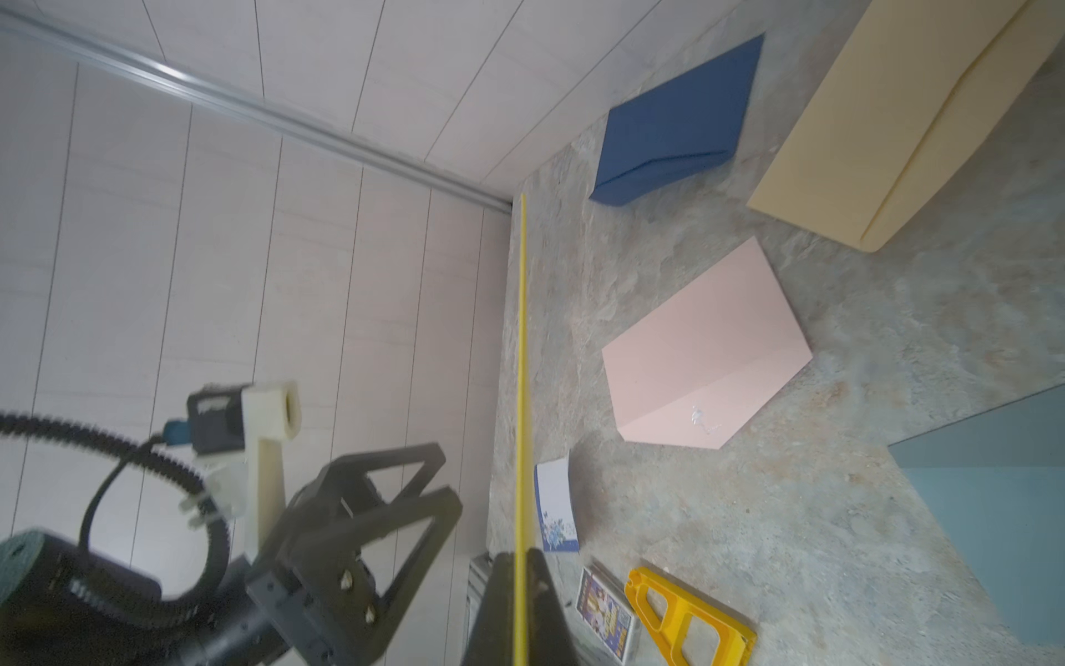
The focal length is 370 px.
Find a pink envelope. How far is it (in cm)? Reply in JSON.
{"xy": [704, 359], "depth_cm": 39.7}
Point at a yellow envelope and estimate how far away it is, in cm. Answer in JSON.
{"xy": [933, 67], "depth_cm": 26.8}
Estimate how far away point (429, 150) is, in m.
0.715
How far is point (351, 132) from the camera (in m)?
0.679
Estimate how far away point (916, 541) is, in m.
0.254
